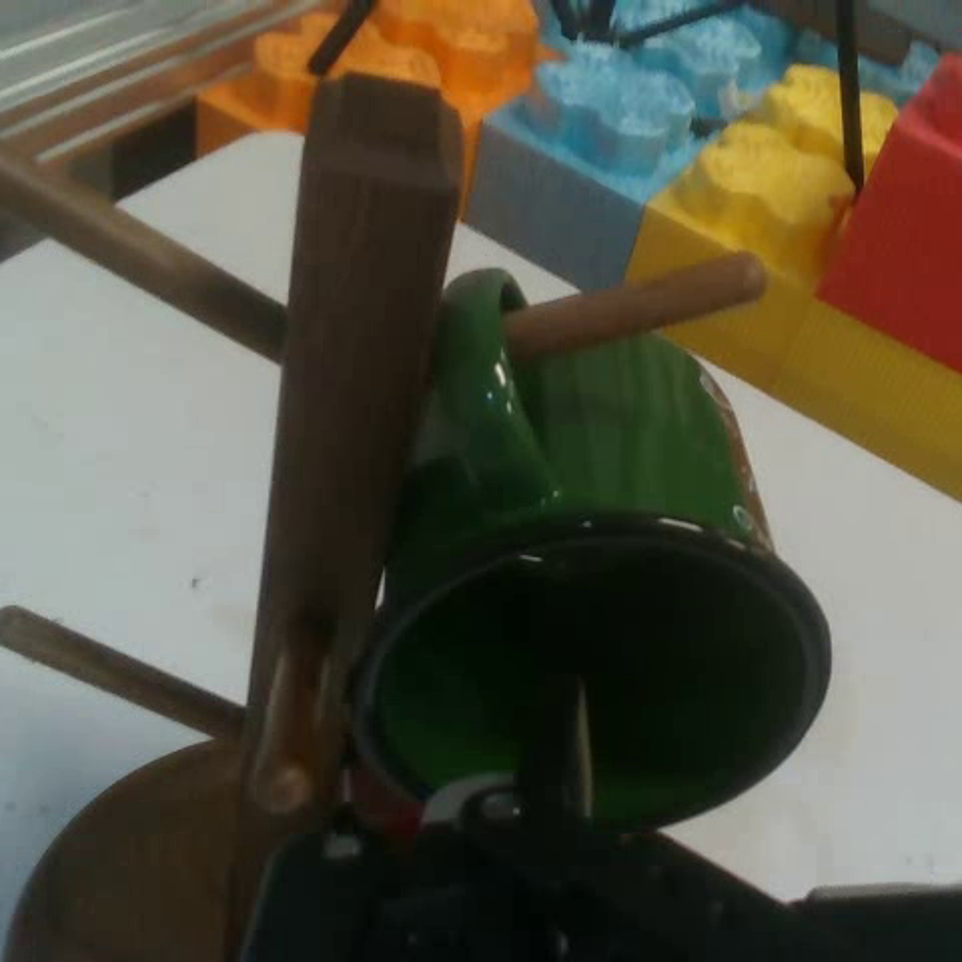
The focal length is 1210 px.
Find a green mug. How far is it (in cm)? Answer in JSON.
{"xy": [582, 526], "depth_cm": 20.2}
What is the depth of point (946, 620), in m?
0.59
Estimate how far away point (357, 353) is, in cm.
19.8
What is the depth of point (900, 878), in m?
0.49
